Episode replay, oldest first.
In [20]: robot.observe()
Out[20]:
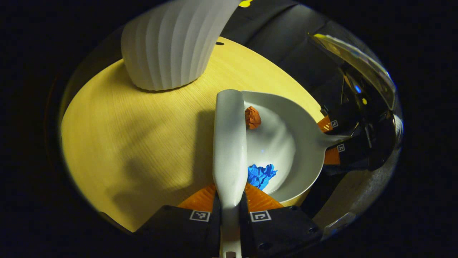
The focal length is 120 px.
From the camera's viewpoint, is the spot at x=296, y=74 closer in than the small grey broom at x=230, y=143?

no

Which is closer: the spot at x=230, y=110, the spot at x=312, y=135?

the spot at x=230, y=110

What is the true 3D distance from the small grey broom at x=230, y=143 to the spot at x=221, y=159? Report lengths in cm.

2.2 cm

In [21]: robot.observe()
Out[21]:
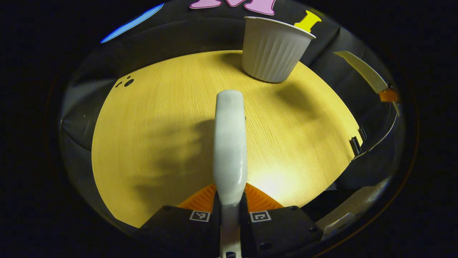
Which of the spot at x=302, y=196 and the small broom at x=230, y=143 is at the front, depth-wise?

the small broom at x=230, y=143

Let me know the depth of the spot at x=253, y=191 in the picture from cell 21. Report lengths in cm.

11.4 cm

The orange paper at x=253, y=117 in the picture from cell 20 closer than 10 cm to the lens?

no

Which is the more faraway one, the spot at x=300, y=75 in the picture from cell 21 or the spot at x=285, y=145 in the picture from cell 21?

the spot at x=300, y=75 in the picture from cell 21

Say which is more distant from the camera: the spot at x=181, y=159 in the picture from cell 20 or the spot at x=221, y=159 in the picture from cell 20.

the spot at x=181, y=159 in the picture from cell 20

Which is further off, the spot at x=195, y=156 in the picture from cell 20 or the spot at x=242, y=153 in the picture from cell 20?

the spot at x=195, y=156 in the picture from cell 20

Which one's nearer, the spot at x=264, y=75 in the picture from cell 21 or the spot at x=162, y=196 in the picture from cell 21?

the spot at x=162, y=196 in the picture from cell 21

